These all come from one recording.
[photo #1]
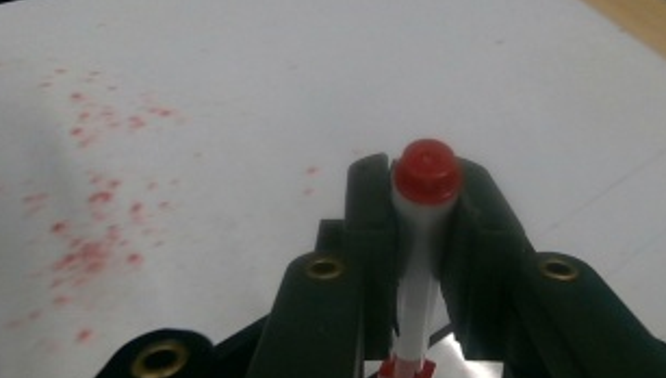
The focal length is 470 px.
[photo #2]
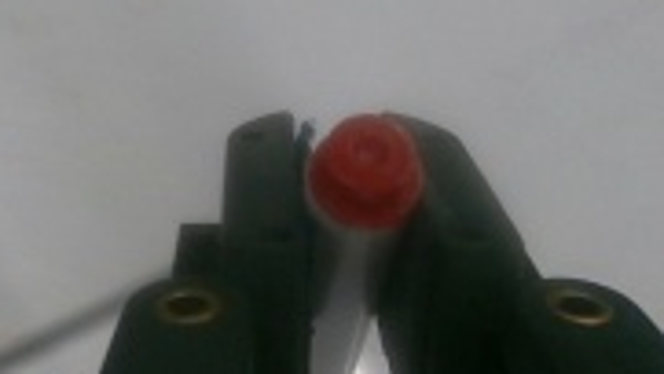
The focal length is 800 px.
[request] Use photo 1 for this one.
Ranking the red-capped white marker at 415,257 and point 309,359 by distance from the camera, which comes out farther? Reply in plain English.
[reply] That would be the red-capped white marker at 415,257.
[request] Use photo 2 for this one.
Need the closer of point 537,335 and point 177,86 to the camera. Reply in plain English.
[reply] Closer: point 537,335
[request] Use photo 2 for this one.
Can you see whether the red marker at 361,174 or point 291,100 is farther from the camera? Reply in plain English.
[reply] point 291,100
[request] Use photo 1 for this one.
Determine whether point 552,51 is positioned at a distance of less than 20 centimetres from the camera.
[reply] No
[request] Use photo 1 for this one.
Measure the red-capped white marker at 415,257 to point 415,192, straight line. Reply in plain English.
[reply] My estimate is 1.6 centimetres.
